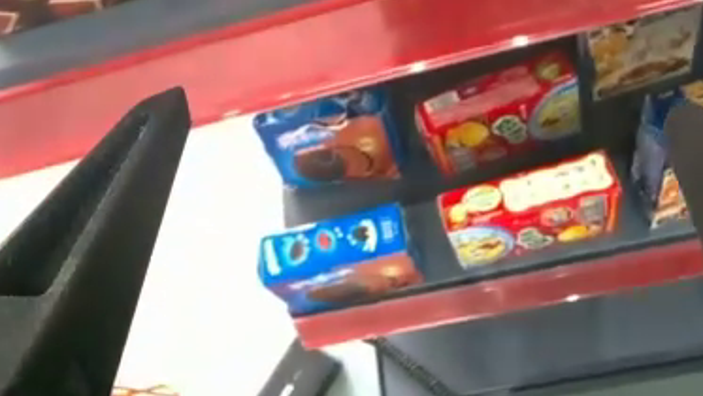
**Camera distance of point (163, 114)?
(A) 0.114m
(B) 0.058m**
A

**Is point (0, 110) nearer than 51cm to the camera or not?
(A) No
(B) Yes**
B

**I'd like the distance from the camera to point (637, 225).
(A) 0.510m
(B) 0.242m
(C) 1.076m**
A

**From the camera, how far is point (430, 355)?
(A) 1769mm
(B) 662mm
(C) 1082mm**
C

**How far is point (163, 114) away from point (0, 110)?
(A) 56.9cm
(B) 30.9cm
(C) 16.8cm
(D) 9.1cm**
C

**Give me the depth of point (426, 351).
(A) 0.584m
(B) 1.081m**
B

